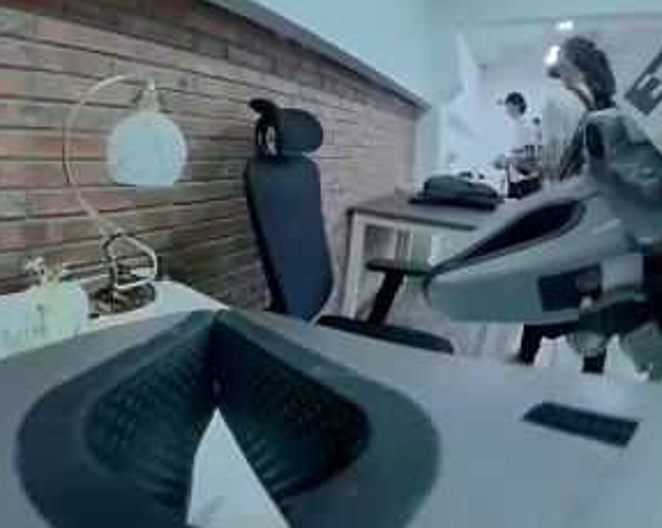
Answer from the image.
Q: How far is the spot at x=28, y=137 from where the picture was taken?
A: 44.3 centimeters
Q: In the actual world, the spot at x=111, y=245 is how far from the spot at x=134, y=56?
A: 44.9 centimeters
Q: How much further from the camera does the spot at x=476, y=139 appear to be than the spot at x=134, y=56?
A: 388.9 centimeters
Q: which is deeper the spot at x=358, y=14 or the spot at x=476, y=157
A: the spot at x=476, y=157
